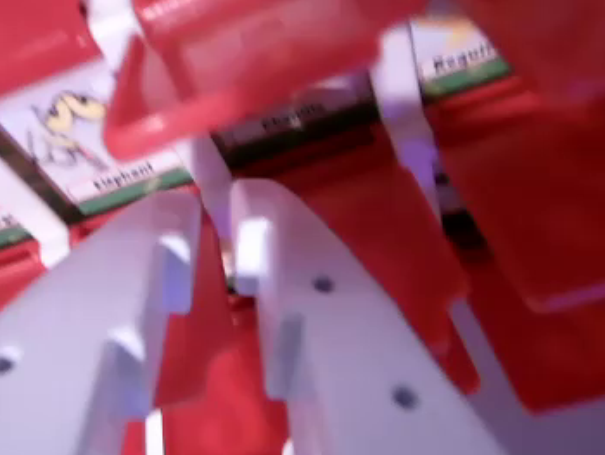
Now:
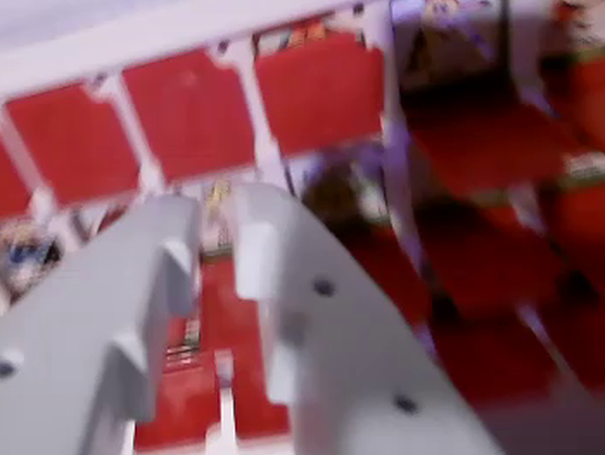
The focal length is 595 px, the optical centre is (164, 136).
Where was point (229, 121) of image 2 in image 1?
out of view
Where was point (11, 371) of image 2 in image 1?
on the gripper
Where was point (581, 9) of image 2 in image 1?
out of view
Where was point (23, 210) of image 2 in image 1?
out of view
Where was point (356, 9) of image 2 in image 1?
out of view
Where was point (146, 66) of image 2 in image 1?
out of view
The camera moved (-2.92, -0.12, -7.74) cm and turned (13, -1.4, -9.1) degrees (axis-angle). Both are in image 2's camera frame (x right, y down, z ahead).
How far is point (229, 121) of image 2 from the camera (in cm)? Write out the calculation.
Same point in image 1: out of view, so can't triangulate
Estimated depth ≈ 14.8 cm
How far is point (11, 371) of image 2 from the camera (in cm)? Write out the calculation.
Same point in image 1: it moves with the camera, so can't triangulate
Estimated depth ≈ 6.4 cm
